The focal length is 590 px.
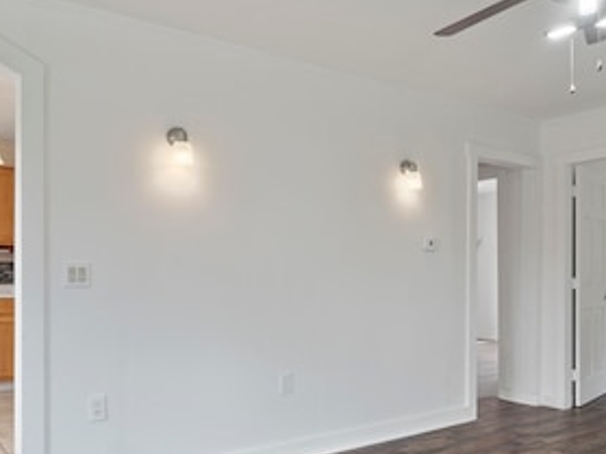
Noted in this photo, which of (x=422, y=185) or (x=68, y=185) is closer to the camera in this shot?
(x=68, y=185)

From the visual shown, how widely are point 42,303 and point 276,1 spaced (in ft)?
6.30

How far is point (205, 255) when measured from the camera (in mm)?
3470

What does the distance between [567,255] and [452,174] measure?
141 cm

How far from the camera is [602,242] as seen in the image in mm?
5808

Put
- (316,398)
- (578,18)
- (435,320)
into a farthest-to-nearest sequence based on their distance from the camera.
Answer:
1. (435,320)
2. (316,398)
3. (578,18)

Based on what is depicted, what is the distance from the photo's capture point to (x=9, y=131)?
641 centimetres

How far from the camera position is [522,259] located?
549 cm

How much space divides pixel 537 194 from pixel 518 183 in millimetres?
237

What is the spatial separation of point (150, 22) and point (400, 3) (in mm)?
1350

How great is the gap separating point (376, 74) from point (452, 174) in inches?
42.3

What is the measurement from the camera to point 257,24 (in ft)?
11.2

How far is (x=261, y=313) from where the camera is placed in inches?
144

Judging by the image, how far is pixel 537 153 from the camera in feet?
17.9

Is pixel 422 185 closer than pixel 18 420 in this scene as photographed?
No

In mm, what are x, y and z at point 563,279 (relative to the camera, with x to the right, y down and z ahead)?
(2319, 485, 5194)

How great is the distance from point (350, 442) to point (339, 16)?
268 centimetres

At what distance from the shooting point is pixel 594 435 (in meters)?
4.20

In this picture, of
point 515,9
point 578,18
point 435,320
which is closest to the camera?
point 578,18

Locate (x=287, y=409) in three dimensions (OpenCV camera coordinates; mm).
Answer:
(-97, 1195, 3693)

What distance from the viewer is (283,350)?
3718 millimetres

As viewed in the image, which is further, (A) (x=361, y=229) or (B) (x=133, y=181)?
(A) (x=361, y=229)

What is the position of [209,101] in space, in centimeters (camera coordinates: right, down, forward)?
(-55, -72, 358)
